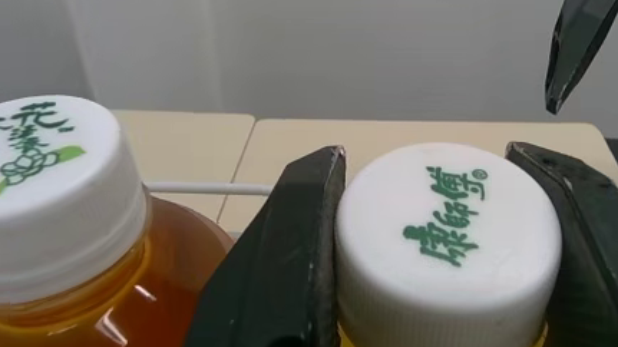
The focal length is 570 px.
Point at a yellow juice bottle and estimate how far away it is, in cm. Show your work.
Position in the image: (449, 240)
Endpoints: (339, 297), (548, 297)
Size in the image = 548 − 339 = 209 px
True size ≈ 2.6 cm
Distance from the camera = focal length × true size ÷ size in the image = 570 × 2.6 ÷ 209 = 7.1 cm
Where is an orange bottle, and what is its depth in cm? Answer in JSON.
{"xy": [72, 276], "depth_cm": 8.5}
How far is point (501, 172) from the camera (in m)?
0.083
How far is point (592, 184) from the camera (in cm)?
7.8
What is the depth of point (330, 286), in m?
0.071
